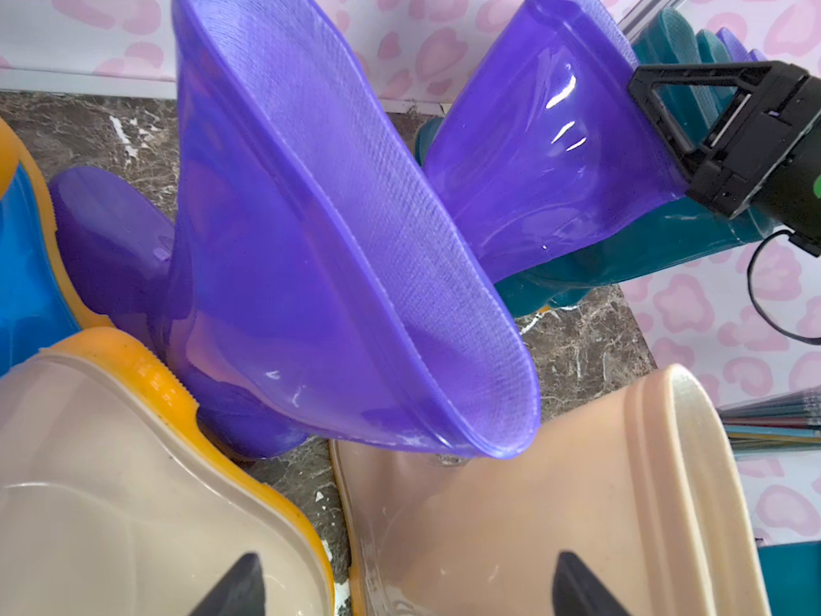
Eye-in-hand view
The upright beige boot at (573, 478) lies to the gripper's right.
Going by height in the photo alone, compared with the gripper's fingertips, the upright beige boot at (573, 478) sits higher.
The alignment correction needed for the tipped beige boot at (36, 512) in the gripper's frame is 13 cm to the left and 4 cm down.
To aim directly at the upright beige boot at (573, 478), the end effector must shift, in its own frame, down.
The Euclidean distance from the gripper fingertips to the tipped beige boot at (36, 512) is 15 cm.
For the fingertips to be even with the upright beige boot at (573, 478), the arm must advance 8 cm.
